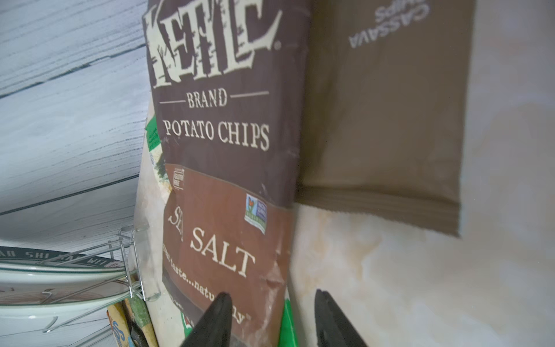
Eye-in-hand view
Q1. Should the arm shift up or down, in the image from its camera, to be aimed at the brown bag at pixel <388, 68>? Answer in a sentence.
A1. Shift up.

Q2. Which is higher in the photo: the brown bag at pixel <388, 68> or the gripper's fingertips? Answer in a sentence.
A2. In the photo, the brown bag at pixel <388, 68> appears higher than the gripper's fingertips.

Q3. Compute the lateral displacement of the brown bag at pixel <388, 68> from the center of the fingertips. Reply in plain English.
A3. For the brown bag at pixel <388, 68>: 4.7 cm to the right.

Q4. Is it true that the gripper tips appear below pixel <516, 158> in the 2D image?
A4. Yes.

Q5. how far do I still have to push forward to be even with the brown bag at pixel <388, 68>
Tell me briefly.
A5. Still 3.1 cm.

